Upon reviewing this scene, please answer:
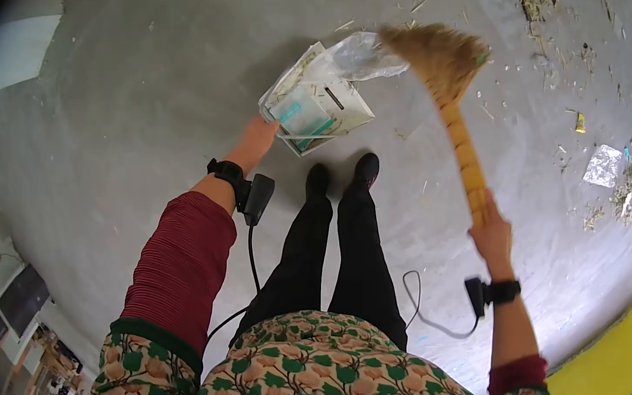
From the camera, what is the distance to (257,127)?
43.2cm

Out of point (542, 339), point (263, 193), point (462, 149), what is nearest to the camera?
point (263, 193)

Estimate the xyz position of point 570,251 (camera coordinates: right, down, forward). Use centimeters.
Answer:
(154.0, 31.8, 106.4)

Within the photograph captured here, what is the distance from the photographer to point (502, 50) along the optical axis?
75.8cm

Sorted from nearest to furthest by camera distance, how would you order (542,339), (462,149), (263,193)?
(263,193), (462,149), (542,339)

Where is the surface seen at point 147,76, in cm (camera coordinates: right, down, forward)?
(-79.0, -55.0, 95.8)

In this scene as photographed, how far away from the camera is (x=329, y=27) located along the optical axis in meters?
0.835

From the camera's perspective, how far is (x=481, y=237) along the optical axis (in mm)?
368

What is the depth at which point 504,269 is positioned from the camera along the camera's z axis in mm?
322

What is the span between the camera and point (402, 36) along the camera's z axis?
0.635 m

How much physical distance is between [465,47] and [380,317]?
72.4cm

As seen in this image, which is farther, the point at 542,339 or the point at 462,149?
the point at 542,339

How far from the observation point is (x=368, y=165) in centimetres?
100.4

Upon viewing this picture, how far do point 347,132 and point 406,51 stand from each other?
15.82 inches

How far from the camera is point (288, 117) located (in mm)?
977

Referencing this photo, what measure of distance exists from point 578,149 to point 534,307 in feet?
3.459

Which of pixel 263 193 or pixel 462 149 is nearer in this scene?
pixel 263 193

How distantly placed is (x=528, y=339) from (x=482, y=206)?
246 mm

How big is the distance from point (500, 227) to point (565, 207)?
119.9cm

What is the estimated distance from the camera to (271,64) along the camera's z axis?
35.09 inches

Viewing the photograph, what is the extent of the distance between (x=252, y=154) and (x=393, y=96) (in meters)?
0.726

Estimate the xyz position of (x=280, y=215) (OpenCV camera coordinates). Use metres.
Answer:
(-0.150, 0.074, 1.133)
